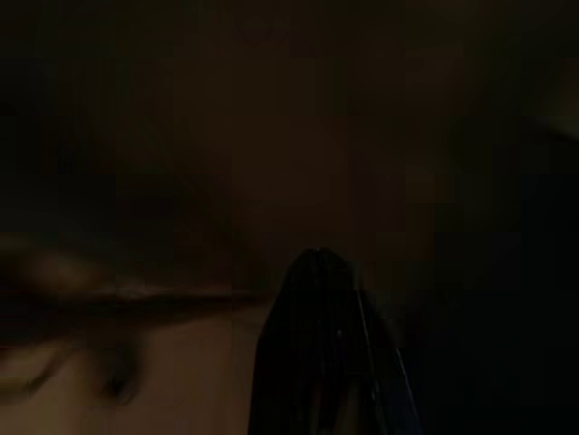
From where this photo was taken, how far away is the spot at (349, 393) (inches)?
2.6
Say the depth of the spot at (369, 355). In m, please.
0.070
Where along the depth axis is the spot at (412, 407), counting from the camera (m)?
0.064
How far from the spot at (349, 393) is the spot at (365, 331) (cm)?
1.3
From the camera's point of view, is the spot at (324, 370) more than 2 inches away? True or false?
true
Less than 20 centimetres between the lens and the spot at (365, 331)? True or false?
true
